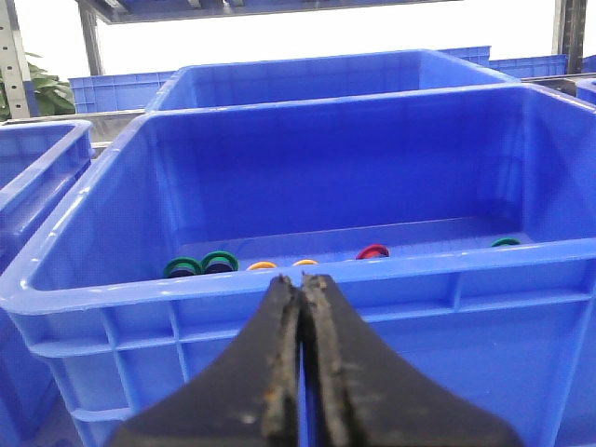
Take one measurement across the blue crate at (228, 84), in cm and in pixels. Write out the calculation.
Real size ≈ 42.5 cm
Edges: (161, 89), (479, 66)
Apparent size = √((479 − 161)² + (89 − 66)²) = 319 px
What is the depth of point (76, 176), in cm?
41.7
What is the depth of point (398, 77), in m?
0.808
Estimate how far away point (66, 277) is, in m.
0.255
